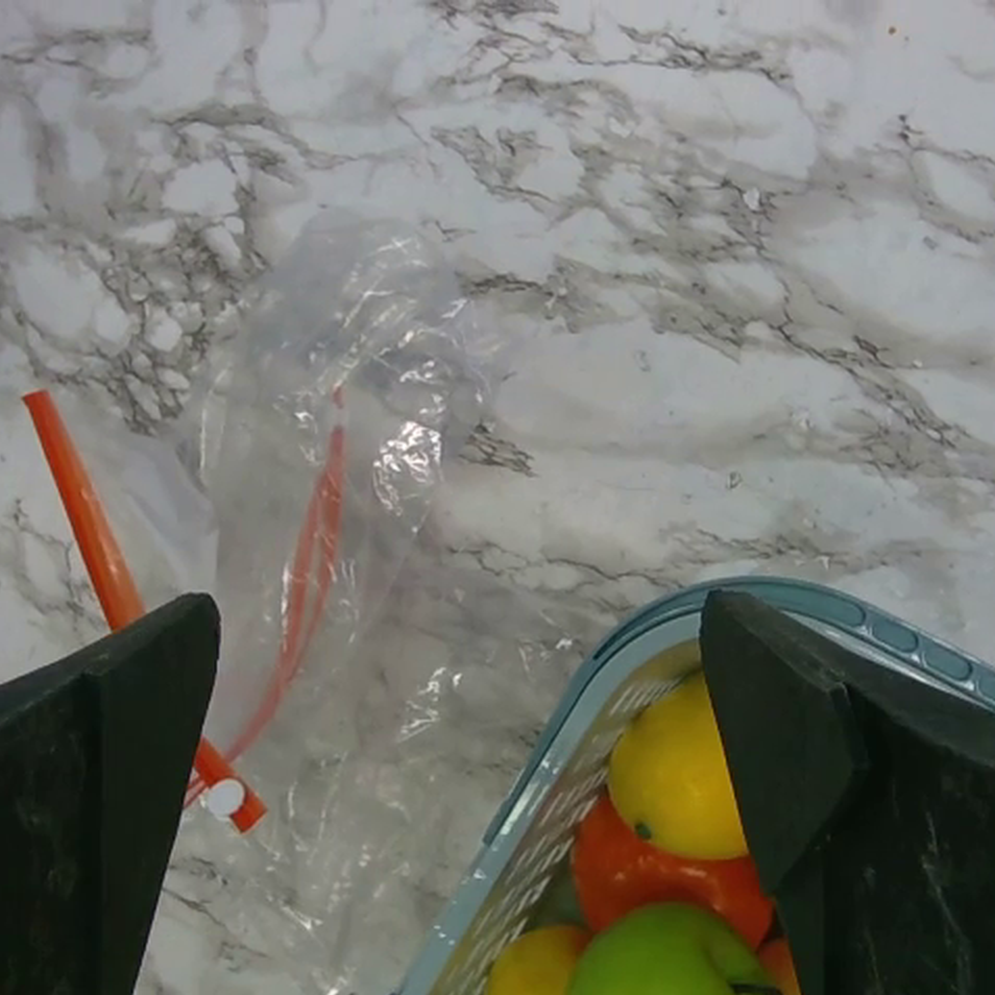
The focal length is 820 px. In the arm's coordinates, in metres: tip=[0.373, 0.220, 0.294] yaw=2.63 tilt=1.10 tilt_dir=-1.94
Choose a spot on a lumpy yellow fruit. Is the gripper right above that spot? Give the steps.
Lumpy yellow fruit: at (670, 787)
Where the gripper would land: (623, 647)
Error right in the image ~ 0.026 m
Error up in the image ~ -0.053 m
Image right, in the arm's axes = (cos(yaw), sin(yaw)) = (cos(2.63), sin(2.63)) = (-0.872, 0.490)
Image up, in the arm's axes = (-sin(yaw), cos(yaw)) = (-0.490, -0.872)
Move = error right * image right + error up * image up = 0.026 * (-0.872, 0.490) + (-0.053) * (-0.490, -0.872) = (0.003, 0.059) m
Target = tip + move = (0.373, 0.220) + (0.003, 0.059) = (0.376, 0.279) m
Length of the move = sqrt(0.003**2 + 0.059**2) = 0.059 m
Lined up (within 0.02 m)? 0.059 >= 0.02, so no
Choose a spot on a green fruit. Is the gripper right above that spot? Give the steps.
Green fruit: at (670, 950)
Where the gripper would land: (623, 647)
Error right in the image ~ 0.024 m
Error up in the image ~ -0.104 m
Image right, in the arm's axes = (cos(yaw), sin(yaw)) = (cos(2.63), sin(2.63)) = (-0.872, 0.490)
Image up, in the arm's axes = (-sin(yaw), cos(yaw)) = (-0.490, -0.872)
Move = error right * image right + error up * image up = 0.024 * (-0.872, 0.490) + (-0.104) * (-0.490, -0.872) = (0.030, 0.102) m
Target = tip + move = (0.373, 0.220) + (0.030, 0.102) = (0.403, 0.322) m
Length of the move = sqrt(0.030**2 + 0.102**2) = 0.106 m
Lined up (within 0.02 m)? 0.106 >= 0.02, so no
